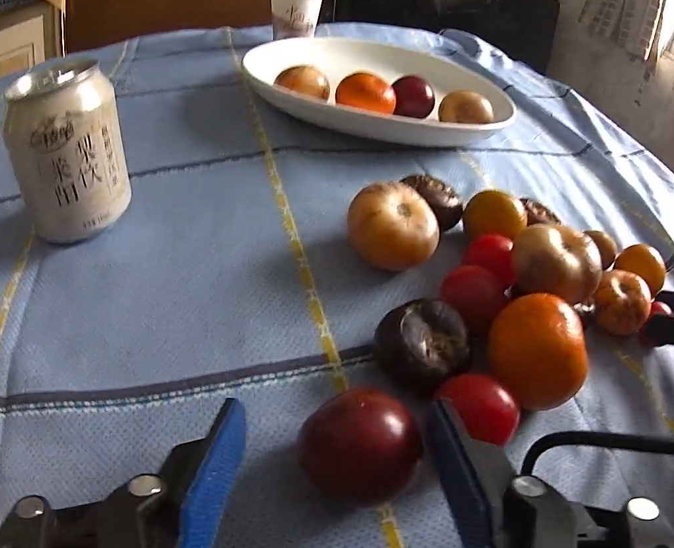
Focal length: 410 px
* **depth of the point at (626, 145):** 42.6 centimetres
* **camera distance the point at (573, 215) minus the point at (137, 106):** -4.4 centimetres
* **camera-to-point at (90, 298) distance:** 17.0 centimetres
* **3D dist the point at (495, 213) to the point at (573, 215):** 12.6 centimetres
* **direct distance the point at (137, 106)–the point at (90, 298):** 23.8 centimetres
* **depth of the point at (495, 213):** 20.7 centimetres
